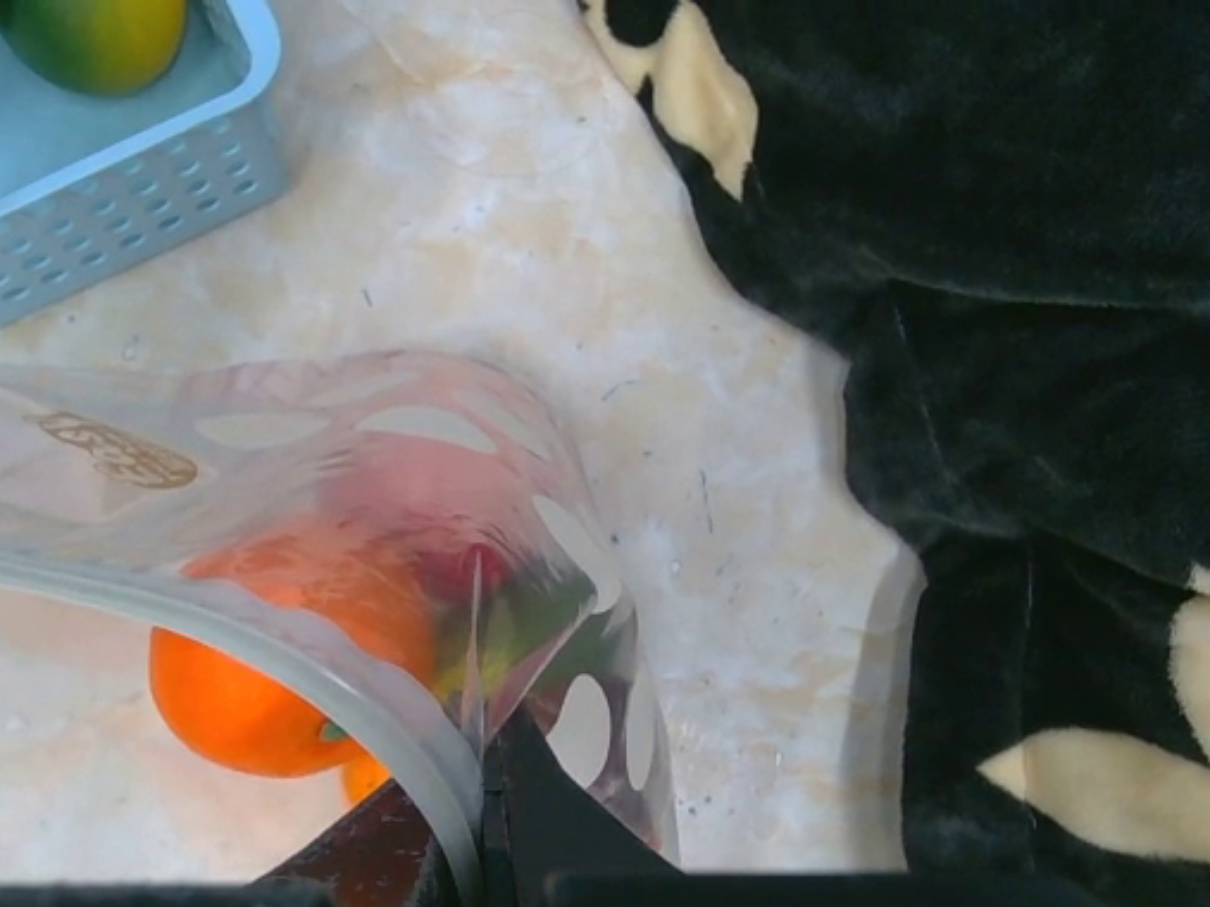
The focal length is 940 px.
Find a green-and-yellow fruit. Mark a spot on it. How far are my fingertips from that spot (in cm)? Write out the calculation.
Where the fingertips would meet: at (486, 706), depth ≈ 14.9 cm
Green-and-yellow fruit: at (89, 46), depth ≈ 30.9 cm
Forward = object depth − fingertip depth = 30.9 − 14.9 = 16.0 cm
Right of the fingertips ≈ -13.7 cm
Down from the fingertips ≈ -19.9 cm
Total distance = √(forward² + right² + down²) = √(16.0² + (-13.7)² + (-19.9)²) = 29.0 cm
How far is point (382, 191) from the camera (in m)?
0.360
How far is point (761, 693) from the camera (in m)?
0.364
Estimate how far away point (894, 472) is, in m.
0.334
